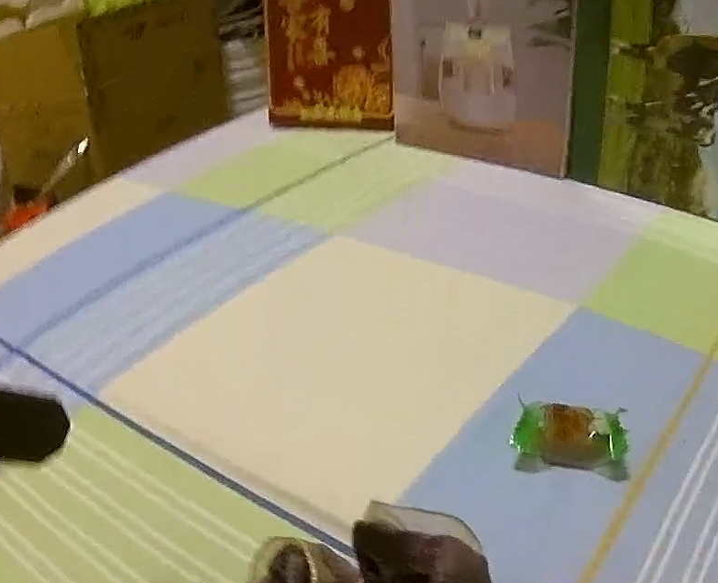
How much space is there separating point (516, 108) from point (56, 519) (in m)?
0.382

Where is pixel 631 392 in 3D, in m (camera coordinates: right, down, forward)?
(0.116, 0.040, 0.273)

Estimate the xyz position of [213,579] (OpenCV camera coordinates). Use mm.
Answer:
(-48, 93, 206)

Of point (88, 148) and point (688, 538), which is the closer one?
point (688, 538)

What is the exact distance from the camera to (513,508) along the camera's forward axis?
22.4 cm

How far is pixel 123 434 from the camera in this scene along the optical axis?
268mm

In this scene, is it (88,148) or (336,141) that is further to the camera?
(88,148)

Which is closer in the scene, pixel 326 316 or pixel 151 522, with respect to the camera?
pixel 151 522

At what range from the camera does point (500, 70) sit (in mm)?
450

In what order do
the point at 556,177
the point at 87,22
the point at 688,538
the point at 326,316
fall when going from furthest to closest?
the point at 87,22 > the point at 556,177 > the point at 326,316 > the point at 688,538

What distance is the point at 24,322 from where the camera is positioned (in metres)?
0.351

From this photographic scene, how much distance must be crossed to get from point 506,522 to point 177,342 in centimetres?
18.0

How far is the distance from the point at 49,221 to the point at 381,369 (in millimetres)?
299

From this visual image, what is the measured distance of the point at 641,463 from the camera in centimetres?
23.9

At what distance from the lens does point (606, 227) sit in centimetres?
40.3

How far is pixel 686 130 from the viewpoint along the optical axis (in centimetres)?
39.7

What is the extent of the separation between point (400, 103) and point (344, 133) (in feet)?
0.215

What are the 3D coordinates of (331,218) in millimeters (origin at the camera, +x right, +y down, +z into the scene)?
(-17, -45, 423)

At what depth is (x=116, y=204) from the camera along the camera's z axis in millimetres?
469

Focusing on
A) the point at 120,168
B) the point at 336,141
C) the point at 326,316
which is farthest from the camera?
the point at 120,168

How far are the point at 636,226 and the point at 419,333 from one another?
0.180 metres

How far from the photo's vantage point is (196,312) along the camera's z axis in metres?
0.342

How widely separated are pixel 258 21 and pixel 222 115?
0.217 m
